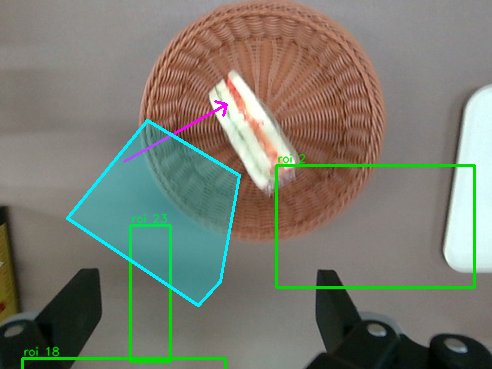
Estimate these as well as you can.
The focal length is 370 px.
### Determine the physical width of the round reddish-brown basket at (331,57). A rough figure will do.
approx. 29cm

